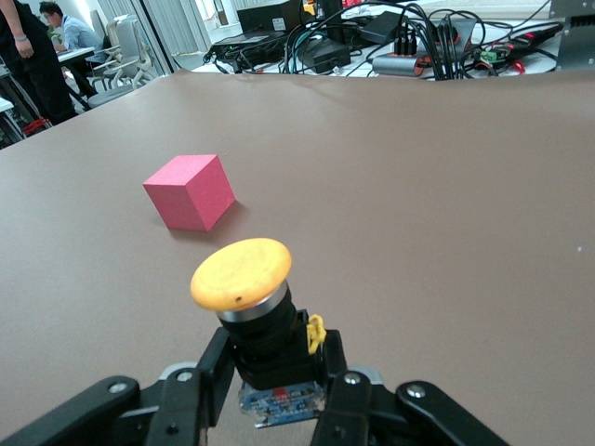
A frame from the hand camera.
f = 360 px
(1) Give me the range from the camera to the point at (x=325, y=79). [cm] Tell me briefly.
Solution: Measured from the camera, the point at (x=325, y=79) is 70.4 cm away.
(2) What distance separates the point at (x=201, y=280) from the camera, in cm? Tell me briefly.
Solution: Along the camera's viewing axis, the point at (x=201, y=280) is 12.1 cm out.
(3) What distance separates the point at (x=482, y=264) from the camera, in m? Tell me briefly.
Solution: The camera sees the point at (x=482, y=264) at a depth of 0.260 m.
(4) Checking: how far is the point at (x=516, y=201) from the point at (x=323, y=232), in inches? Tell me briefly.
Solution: From the point at (x=516, y=201) to the point at (x=323, y=232) it is 6.6 in.
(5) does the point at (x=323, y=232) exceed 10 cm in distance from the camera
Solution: Yes
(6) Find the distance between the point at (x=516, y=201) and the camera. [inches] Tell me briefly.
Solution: The point at (x=516, y=201) sits 11.9 in from the camera.
